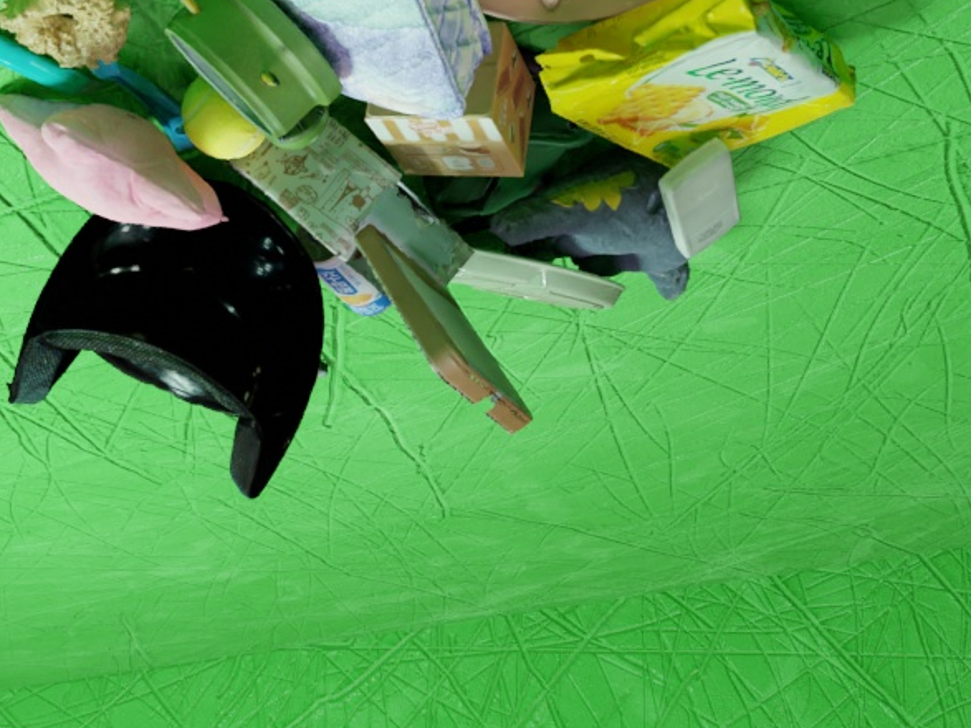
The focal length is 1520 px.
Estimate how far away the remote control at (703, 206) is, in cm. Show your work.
Opposite edges: (717, 138), (690, 259)
Actual size across the line of sight: about 9.7 cm
Size in pixels = sqrt((717 - 690)^2 + (259 - 138)^2) = 124 px
Depth = focal length * actual size / size in pixels = 1520 * 9.7 / 124 = 118.9 cm
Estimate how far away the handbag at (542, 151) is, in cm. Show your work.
Opposite edges: (434, 210), (568, 120)
Actual size across the line of sight: about 12.7 cm
Size in pixels = sqrt((568 - 434)^2 + (210 - 120)^2) = 161 px
Depth = focal length * actual size / size in pixels = 1520 * 12.7 / 161 = 119.9 cm
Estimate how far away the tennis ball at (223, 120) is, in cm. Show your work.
Opposite edges: (186, 90), (256, 151)
Actual size across the line of sight: about 6.7 cm
Size in pixels = sqrt((256 - 186)^2 + (151 - 90)^2) = 93 px
Depth = focal length * actual size / size in pixels = 1520 * 6.7 / 93 = 109.5 cm
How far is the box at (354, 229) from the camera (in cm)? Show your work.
Opposite edges: (260, 141), (532, 418)
Actual size across the line of sight: about 29.1 cm
Size in pixels = sqrt((532 - 260)^2 + (418 - 141)^2) = 388 px
Depth = focal length * actual size / size in pixels = 1520 * 29.1 / 388 = 114.0 cm
